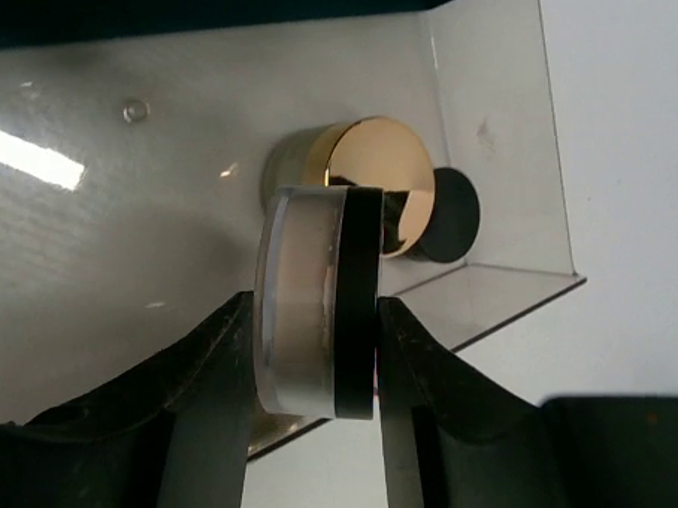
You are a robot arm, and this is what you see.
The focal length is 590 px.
[request] Does the point at (432,115) or the jar near (351,165) sit farther from the camera?
[reply] the point at (432,115)
[request] What distance is the open drawer near (502,127) from the camera at?
[reply] 285 millimetres
[request] What's the distance to the compact near (303,301) from the camera position?
[reply] 129 millimetres
[request] Need the closer of the point at (27,191) and the point at (288,8) to the camera.
[reply] the point at (27,191)
